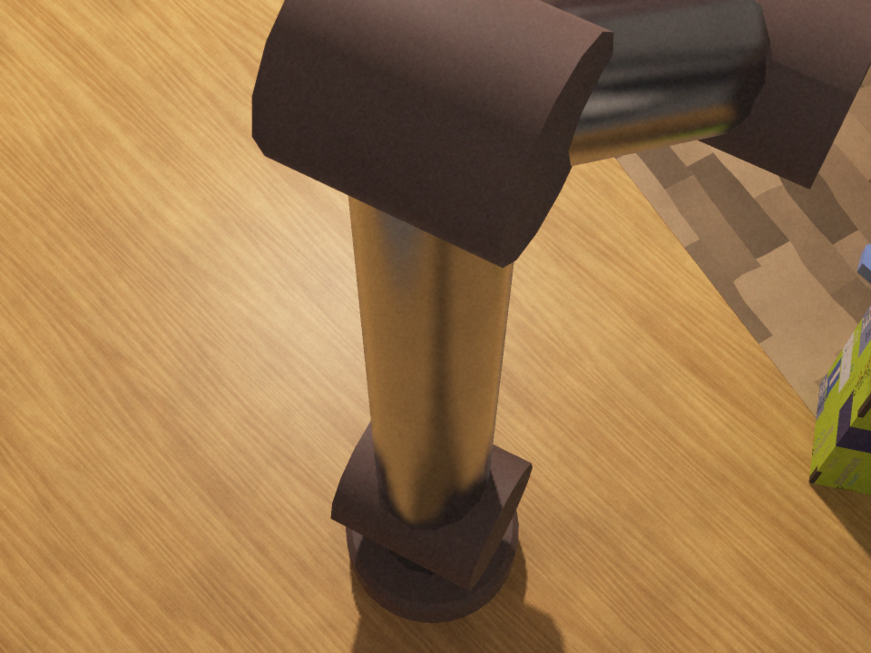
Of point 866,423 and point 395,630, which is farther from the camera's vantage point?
point 395,630

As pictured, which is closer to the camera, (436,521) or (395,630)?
(436,521)

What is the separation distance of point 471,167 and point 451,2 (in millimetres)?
50

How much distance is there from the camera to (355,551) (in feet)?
2.856

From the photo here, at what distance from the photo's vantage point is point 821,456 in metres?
0.899

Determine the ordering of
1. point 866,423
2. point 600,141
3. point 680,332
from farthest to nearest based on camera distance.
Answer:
1. point 680,332
2. point 866,423
3. point 600,141

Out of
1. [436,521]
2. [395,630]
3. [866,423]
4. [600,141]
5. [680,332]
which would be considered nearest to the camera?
[600,141]

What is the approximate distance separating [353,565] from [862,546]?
319 millimetres

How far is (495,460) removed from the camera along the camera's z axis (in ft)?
2.607

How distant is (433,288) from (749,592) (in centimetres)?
46.3

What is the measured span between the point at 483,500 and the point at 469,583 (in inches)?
1.96

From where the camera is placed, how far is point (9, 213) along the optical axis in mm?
1006

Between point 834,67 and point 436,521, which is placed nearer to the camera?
point 834,67

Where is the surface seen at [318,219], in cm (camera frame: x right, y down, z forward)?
(-8.1, -7.5, 100.5)

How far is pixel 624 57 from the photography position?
467mm

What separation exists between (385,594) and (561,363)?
0.202 meters

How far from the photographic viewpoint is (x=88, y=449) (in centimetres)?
93.4

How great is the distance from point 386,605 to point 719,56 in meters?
0.480

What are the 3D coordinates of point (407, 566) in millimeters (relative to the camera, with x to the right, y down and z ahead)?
(-16, 143, 860)

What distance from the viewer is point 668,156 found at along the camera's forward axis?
1026 millimetres

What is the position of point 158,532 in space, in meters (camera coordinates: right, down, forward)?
(-0.174, 0.130, 0.910)

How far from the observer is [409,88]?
42.0cm

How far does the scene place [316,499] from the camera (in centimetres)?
92.0
